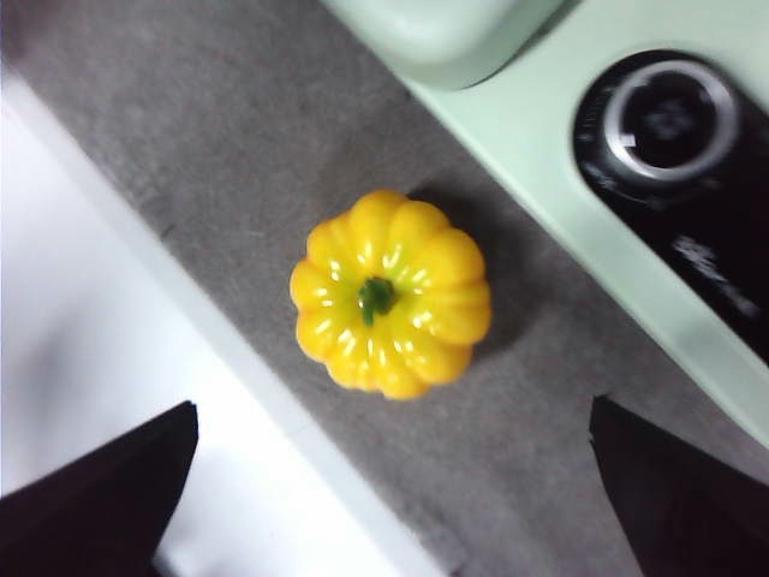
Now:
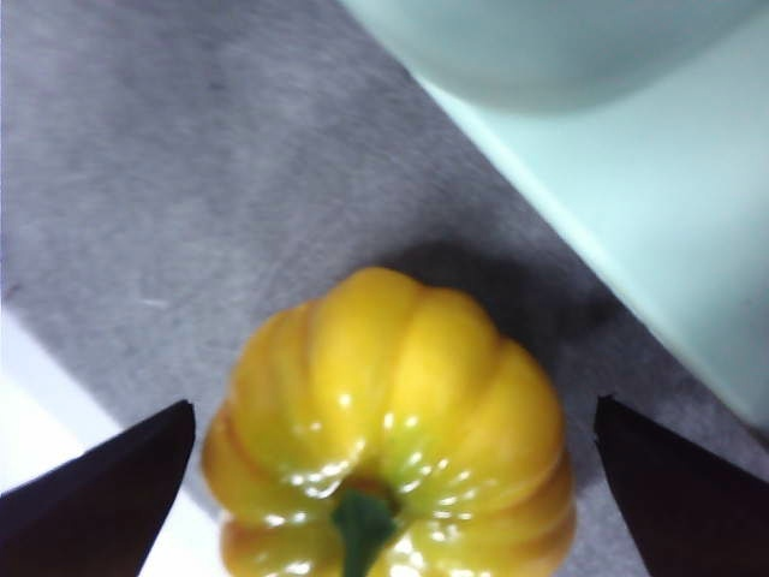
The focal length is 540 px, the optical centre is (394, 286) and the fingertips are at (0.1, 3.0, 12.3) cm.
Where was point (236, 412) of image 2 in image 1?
[311, 256]
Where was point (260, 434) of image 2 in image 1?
[323, 261]
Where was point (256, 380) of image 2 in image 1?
[322, 238]
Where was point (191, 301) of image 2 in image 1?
[279, 231]
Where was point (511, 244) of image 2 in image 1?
[465, 189]
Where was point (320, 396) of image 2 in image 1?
[353, 242]
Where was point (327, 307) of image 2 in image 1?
[357, 207]
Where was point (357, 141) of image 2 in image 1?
[380, 133]
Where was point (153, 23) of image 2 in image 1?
[270, 73]
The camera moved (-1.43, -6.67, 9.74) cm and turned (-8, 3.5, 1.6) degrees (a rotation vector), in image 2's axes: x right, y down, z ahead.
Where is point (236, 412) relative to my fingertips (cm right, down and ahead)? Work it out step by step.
Same point in image 1: (311, 256)
Lens distortion: small
Without the rotation = (311, 256) rotated by (8, -3.5, -1.6) degrees = (273, 181)
Shift in y = 181 - 412 = -231 px
Pixels from centre = 181 - 286 = -105 px
Depth = (focal length * move down - pixels from centre * move ahead) / shift = (540 * (-6.67) - (-105) * 9.74) / (-231) = (-3601.8 - (-1022.7)) / (-231) = -2579.1 / (-231) = 11.2 cm
Right of the camera = (x - centre x) * depth / focal length = (236 - 394) * 11.2 / 540 = -3.3 cm
Down from the camera = (y - centre y) * depth / focal length = (412 - 286) * 11.2 / 540 = 2.6 cm
From the fingertips = (right, down, depth) - fingertips = (-3.3, 2.6, 11.2) - (0.1, 3.0, 12.3) = (-3.4, -0.4, -1.1) cm
If I closed now, would that point be between the fingertips? maybe
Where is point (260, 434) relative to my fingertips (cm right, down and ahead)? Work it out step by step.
Same point in image 1: (323, 261)
Lens distortion: small
Without the rotation = (323, 261) rotated by (8, -3.5, -1.6) degrees = (286, 186)
Shift in y = 186 - 434 = -248 px
Pixels from centre = 186 - 286 = -100 px
Depth = (focal length * move down - pixels from centre * move ahead) / shift = (540 * (-6.67) - (-100) * 9.74) / (-248) = (-3601.8 - (-974)) / (-248) = -2627.8 / (-248) = 10.6 cm
Right of the camera = (x - centre x) * depth / focal length = (260 - 394) * 10.6 / 540 = -2.6 cm
Down from the camera = (y - centre y) * depth / focal length = (434 - 286) * 10.6 / 540 = 2.9 cm
From the fingertips = (right, down, depth) - fingertips = (-2.6, 2.9, 10.6) - (0.1, 3.0, 12.3) = (-2.7, -0.1, -1.7) cm
If I closed now, would that point be between the fingertips? maybe
